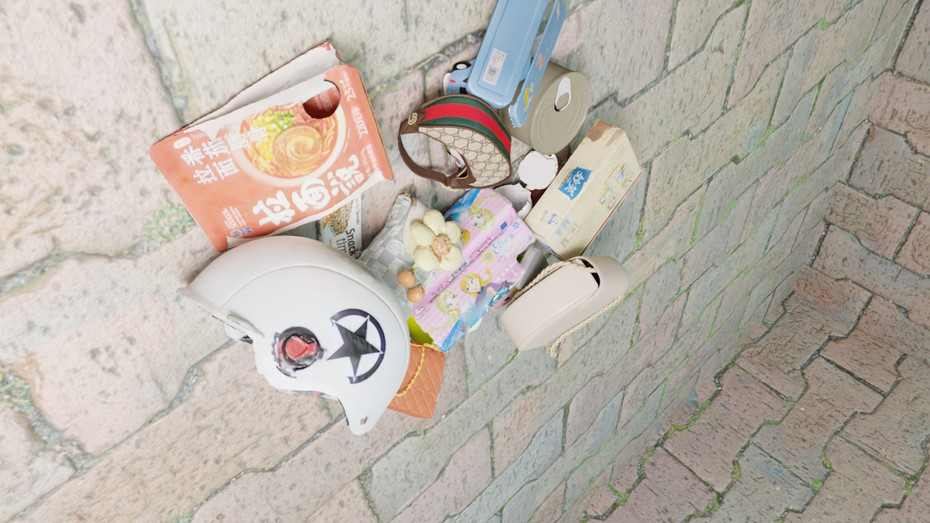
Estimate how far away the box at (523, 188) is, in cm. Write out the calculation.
Opposite edges: (556, 156), (511, 205)
Physical size ~ 10.8 cm
Apparent size = sqrt((556 - 511)**2 + (205 - 156)**2) = 67 px
Focal length ~ 670 px
Distance = focal length * physical size / apparent size = 670 * 10.8 / 67 = 108.0 cm
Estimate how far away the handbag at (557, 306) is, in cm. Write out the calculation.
Opposite edges: (514, 344), (613, 258)
Physical size ~ 22.3 cm
Apparent size = sqrt((613 - 514)**2 + (344 - 258)**2) = 131 px
Distance = focal length * physical size / apparent size = 670 * 22.3 / 131 = 114.1 cm
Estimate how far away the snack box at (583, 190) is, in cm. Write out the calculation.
Opposite edges: (626, 133), (543, 246)
Physical size ~ 22.7 cm
Apparent size = sqrt((626 - 543)**2 + (246 - 133)**2) = 140 px
Distance = focal length * physical size / apparent size = 670 * 22.7 / 140 = 108.6 cm
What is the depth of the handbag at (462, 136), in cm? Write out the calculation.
Opposite edges: (397, 141), (511, 141)
Physical size ~ 15.0 cm
Apparent size = 511 - 397 = 114 px
Distance = focal length * physical size / apparent size = 670 * 15.0 / 114 = 88.2 cm
